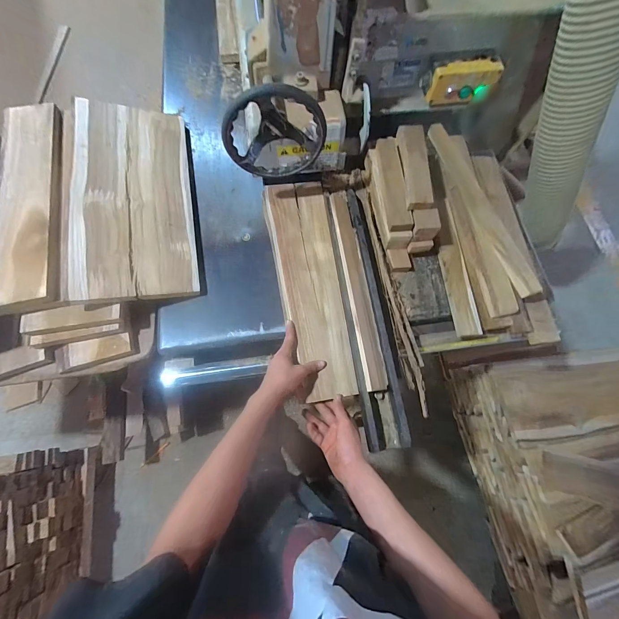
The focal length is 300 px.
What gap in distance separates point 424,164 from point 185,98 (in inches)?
27.64

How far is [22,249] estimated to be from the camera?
1.954 feet

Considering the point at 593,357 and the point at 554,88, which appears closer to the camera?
the point at 554,88

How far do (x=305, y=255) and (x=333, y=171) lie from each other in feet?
0.84

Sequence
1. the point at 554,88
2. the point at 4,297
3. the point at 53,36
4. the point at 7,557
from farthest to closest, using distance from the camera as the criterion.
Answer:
the point at 53,36 → the point at 7,557 → the point at 554,88 → the point at 4,297

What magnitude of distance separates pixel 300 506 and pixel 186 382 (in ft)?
1.17

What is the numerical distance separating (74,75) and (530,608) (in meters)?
2.17

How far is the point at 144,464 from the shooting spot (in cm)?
130.3

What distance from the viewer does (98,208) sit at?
0.64m

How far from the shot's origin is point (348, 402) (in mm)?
688

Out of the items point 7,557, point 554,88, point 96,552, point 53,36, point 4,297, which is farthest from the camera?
point 96,552

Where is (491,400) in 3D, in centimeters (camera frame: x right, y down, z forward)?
(63.7, 32.0, 105.4)

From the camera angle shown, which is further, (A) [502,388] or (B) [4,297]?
(A) [502,388]

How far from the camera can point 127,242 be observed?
64.5 centimetres

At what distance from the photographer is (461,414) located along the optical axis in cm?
120.3

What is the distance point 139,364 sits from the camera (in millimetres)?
1173

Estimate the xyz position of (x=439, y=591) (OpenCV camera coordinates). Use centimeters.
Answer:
(16.4, 35.7, 38.0)

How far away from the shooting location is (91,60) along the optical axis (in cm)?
91.6

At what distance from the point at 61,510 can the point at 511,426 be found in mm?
1517

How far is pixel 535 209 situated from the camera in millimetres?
851

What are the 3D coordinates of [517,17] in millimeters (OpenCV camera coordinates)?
(414, -581, 598)

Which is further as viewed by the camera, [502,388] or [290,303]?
[502,388]

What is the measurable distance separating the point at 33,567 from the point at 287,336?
3.617ft
